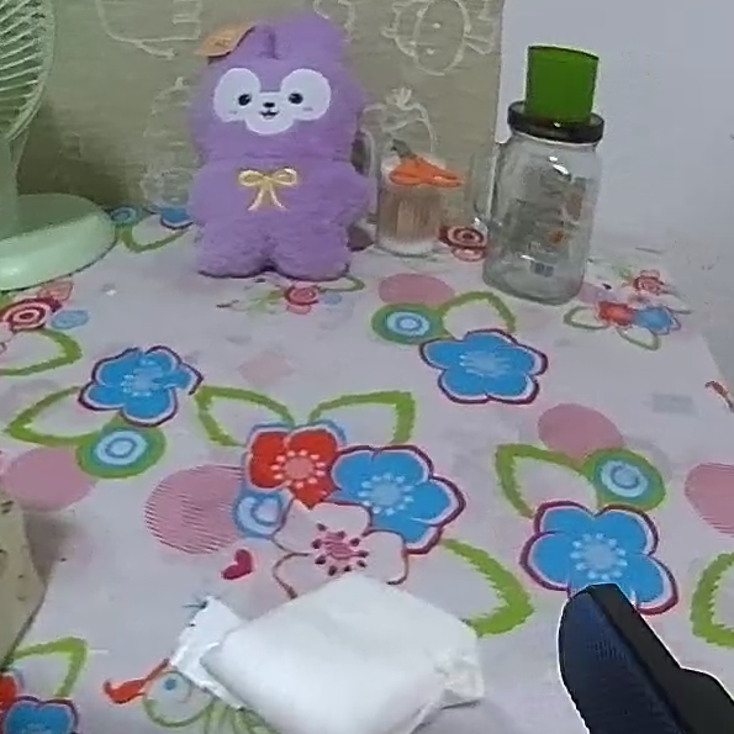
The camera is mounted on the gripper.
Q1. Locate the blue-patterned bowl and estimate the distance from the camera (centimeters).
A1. blue-patterned bowl not found

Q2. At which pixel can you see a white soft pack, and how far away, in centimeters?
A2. (346, 677), 23.5 centimetres

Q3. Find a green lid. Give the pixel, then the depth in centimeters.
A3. (560, 84), 47.1 centimetres

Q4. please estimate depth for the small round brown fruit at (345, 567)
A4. not found

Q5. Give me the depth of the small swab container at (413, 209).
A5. 59.7 centimetres

